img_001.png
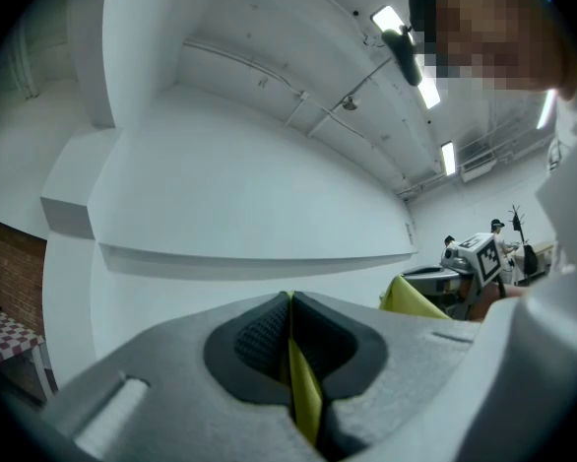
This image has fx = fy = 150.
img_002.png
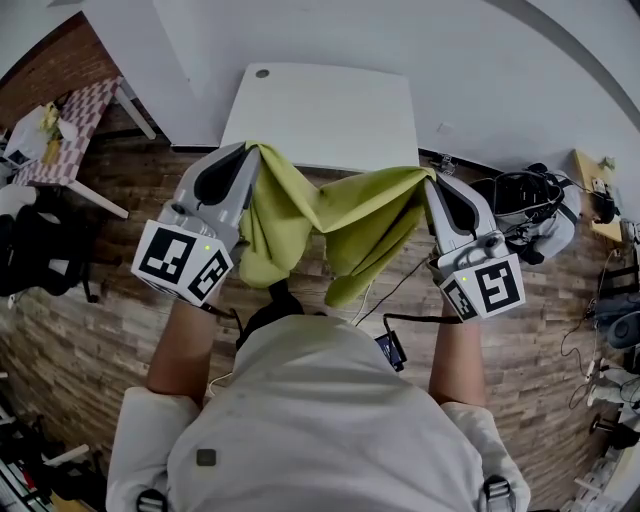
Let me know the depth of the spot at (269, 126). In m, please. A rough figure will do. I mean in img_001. 1.4
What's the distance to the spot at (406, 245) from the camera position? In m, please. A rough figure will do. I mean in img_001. 2.6
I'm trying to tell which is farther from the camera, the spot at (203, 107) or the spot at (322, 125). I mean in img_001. spot at (322, 125)
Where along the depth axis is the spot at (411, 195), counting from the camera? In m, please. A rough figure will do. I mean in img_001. 3.2
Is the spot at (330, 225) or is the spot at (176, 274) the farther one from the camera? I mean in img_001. spot at (330, 225)
